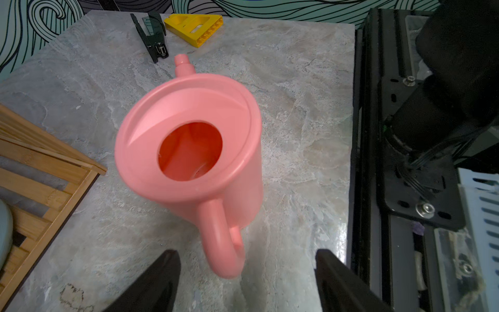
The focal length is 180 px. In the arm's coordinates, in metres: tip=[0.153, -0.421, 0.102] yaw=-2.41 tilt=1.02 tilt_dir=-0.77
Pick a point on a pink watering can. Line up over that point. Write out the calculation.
Pink watering can: at (193, 116)
Going straight down, the gripper lands at: (256, 264)
Offset right in the image ≈ -0.033 m
Offset up in the image ≈ 0.077 m
Image right, in the arm's axes = (cos(yaw), sin(yaw)) = (cos(-2.41), sin(-2.41)) = (-0.744, -0.668)
Image up, in the arm's axes = (-sin(yaw), cos(yaw)) = (0.668, -0.744)
Move = offset right * image right + offset up * image up = -0.033 * (-0.744, -0.668) + 0.077 * (0.668, -0.744) = (0.076, -0.035) m
Goal = tip + move = (0.153, -0.421) + (0.076, -0.035) = (0.229, -0.456) m
Length of the move = sqrt(0.076^2 + (-0.035)^2) = 0.084 m
Already lined up (within 0.02 m)? 0.084 >= 0.02, so no
